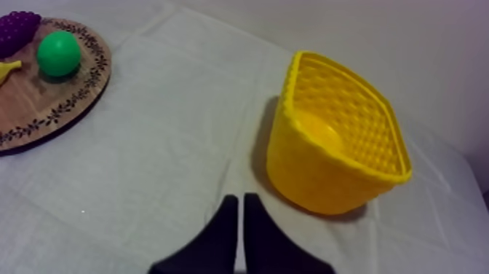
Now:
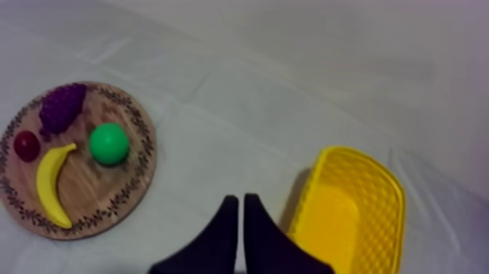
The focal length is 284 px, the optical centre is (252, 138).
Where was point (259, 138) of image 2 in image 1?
[222, 68]
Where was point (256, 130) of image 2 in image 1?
[218, 61]
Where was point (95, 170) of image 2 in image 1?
[39, 86]
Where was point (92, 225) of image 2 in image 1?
[24, 134]
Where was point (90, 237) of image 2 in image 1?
[21, 154]
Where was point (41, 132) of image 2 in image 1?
out of view
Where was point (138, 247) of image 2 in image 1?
[80, 163]
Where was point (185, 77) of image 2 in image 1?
[142, 20]
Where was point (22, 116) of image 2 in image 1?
out of view
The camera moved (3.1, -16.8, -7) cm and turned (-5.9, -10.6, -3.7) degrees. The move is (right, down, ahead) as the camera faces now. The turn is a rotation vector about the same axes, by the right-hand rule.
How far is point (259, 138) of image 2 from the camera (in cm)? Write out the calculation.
In image 1: (222, 68)
Lens distortion: small
Corrected for the turn = (222, 68) rotated by (5.9, 10.6, 3.7) degrees = (280, 36)
Shift in y = 36 - 138 = -102 px
Pixels from centre = 36 - 138 = -102 px
Depth = (focal length · move down - pixels from centre · move ahead) / shift = (284 · (-16.8) - (-102) · (-7)) / (-102) = (-4771.2 - 714) / (-102) = -5485.2 / (-102) = 53.8 cm
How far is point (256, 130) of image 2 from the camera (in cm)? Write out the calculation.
In image 1: (218, 61)
Lens distortion: small
Corrected for the turn = (218, 61) rotated by (5.9, 10.6, 3.7) degrees = (277, 28)
Shift in y = 28 - 130 = -102 px
Pixels from centre = 28 - 138 = -110 px
Depth = (focal length · move down - pixels from centre · move ahead) / shift = (284 · (-16.8) - (-110) · (-7)) / (-102) = (-4771.2 - 770) / (-102) = -5541.2 / (-102) = 54.3 cm
